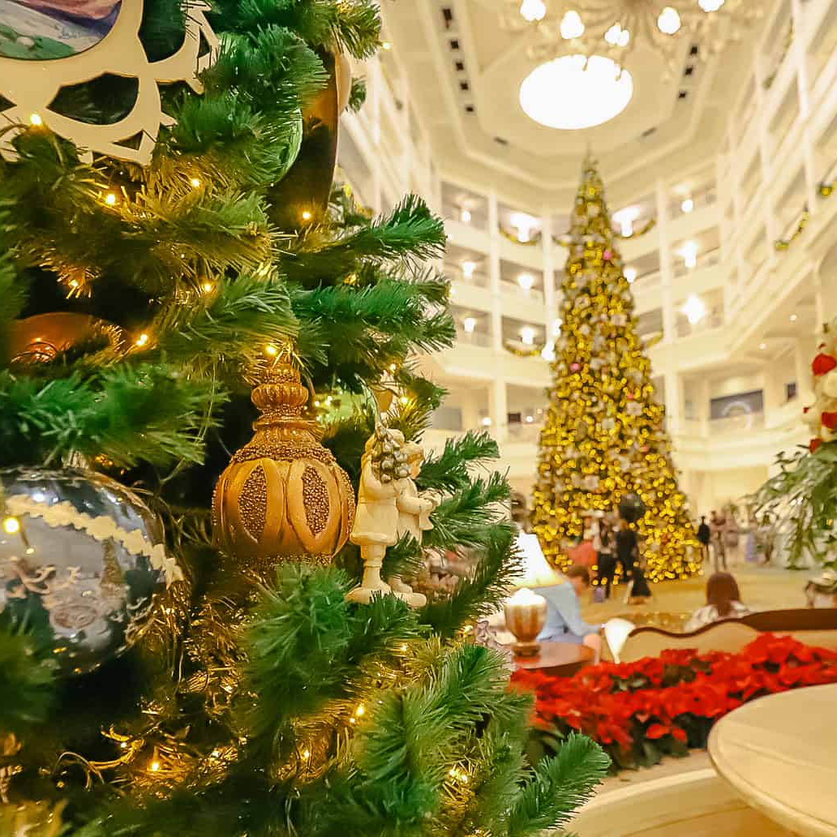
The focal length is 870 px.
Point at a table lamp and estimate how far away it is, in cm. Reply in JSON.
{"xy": [525, 598], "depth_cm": 416.5}
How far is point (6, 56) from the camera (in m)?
1.013
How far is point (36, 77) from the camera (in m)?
1.033
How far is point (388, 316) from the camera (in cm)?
137.5
